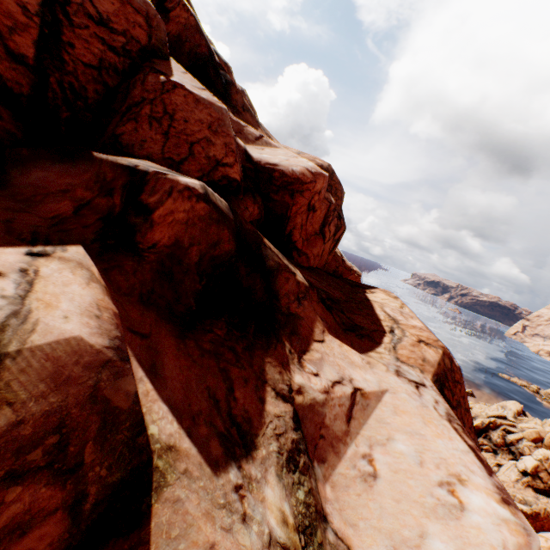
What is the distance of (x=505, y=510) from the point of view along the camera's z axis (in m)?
7.09

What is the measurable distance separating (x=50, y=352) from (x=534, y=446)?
144ft

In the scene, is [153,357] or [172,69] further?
[172,69]

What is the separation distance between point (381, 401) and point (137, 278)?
8.55 meters

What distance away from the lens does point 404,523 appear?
6.52m

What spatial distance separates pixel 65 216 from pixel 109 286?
1.96 m

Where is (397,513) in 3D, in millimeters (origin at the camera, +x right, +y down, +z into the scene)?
(2976, 5796, 6684)

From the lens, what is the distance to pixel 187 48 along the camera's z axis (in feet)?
54.5

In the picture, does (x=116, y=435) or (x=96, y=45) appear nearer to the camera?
(x=116, y=435)

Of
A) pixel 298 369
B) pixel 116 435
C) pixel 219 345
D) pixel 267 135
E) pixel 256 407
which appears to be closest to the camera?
pixel 116 435

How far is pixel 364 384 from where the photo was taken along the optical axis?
370 inches

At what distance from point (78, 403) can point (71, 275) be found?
239 centimetres

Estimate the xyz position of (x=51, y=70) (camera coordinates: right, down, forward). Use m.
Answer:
(-7.68, -7.06, 9.47)

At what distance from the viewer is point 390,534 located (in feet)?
20.8

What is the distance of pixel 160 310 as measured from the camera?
713 cm

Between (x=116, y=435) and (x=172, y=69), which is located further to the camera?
(x=172, y=69)

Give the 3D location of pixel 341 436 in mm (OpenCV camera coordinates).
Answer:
(1909, 4643, 7883)

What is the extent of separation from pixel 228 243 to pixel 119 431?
18.6 feet

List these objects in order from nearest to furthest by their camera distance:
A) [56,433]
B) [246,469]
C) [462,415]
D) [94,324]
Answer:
1. [56,433]
2. [94,324]
3. [246,469]
4. [462,415]

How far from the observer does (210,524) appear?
4086 mm

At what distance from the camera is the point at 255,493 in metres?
5.18

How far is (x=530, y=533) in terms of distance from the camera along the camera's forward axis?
22.5 ft

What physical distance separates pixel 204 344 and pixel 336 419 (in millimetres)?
4469
